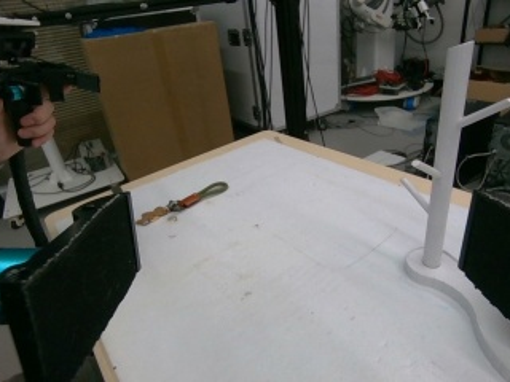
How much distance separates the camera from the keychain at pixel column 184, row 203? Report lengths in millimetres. 634 millimetres.
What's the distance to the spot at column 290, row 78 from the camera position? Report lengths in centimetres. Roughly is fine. 152 centimetres.
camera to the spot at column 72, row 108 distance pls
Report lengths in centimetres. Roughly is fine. 274 centimetres.
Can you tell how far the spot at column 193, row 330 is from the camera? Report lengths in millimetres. 390 millimetres.
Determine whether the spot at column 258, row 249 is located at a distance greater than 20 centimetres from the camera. Yes.
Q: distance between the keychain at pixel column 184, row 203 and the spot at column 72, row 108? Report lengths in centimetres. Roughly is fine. 256 centimetres.
